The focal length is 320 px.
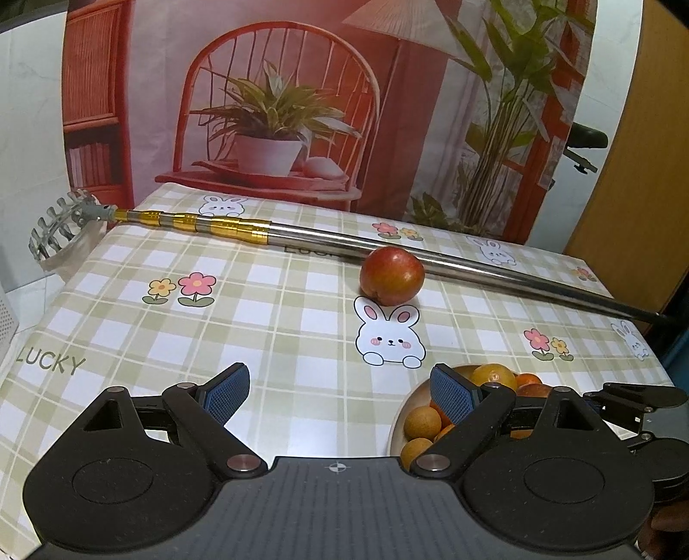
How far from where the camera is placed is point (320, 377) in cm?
26.1

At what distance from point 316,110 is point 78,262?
0.506 metres

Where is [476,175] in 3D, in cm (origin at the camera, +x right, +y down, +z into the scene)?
(31.7, -26.9, 67.1)

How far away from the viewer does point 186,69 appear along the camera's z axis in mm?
462

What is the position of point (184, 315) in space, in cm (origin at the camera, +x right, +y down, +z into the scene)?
(-14.7, 2.4, 28.2)

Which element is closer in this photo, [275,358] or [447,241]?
[275,358]

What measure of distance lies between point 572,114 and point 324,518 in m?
0.916

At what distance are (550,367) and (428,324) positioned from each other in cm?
16.4

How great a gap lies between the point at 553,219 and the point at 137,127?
4.316ft

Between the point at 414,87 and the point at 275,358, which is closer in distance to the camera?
the point at 275,358

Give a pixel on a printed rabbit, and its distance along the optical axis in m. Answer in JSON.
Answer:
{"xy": [389, 334], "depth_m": 0.316}

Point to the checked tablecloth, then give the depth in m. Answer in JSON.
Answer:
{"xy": [267, 318], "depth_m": 0.302}

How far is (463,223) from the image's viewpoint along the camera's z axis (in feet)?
2.470

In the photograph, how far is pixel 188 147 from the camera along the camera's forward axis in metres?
0.574

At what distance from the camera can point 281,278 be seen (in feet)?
1.150

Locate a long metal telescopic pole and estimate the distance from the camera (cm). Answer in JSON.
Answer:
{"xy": [473, 271], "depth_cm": 40.2}

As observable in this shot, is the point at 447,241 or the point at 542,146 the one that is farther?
the point at 542,146

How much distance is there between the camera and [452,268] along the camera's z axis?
0.400m

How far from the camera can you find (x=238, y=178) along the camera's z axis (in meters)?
0.639

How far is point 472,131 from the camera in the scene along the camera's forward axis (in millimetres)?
603
